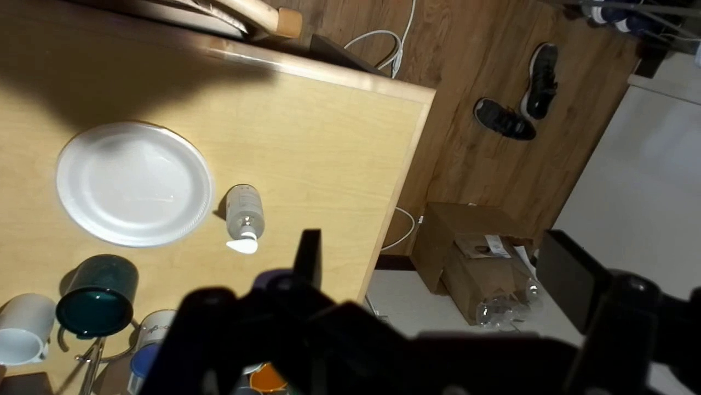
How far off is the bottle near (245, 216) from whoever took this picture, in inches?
24.1 in.
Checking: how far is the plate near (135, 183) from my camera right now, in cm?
63.3 cm or so.
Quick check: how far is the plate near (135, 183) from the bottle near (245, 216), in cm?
Best guess: 18.7 cm.
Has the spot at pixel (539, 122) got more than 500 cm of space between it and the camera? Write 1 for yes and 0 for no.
0
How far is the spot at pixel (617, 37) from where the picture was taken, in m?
1.751 m from the camera.
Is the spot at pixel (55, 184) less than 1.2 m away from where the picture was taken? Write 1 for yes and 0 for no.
1
